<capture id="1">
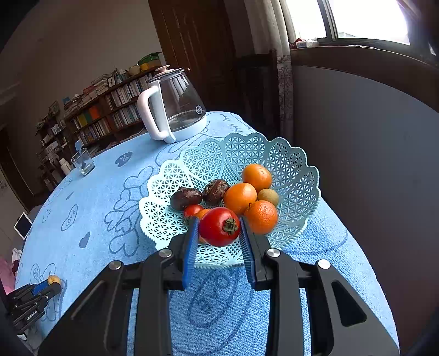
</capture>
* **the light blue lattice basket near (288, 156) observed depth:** 0.218 m.
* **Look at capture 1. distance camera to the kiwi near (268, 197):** 0.192 m.
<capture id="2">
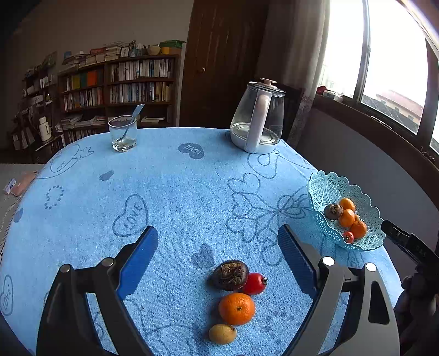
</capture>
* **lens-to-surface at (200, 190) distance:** 0.307 m.
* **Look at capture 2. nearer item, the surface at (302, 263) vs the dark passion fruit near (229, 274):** The surface at (302, 263).
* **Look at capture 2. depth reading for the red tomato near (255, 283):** 0.164 m.
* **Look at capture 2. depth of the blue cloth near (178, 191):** 0.295 m.
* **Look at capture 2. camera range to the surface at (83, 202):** 0.228 m.
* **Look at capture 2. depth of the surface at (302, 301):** 0.161 m.
